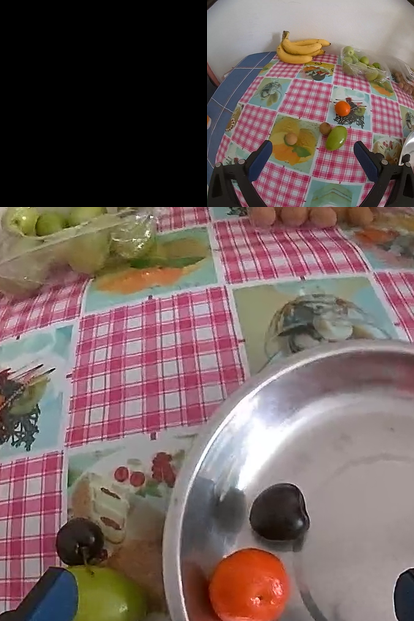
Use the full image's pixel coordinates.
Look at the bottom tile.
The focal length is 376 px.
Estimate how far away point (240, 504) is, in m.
0.198
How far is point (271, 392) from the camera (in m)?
0.199
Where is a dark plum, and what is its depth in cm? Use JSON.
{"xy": [279, 511], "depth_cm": 17.7}
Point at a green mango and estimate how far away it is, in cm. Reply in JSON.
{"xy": [106, 603], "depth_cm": 15.7}
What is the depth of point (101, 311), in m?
0.278
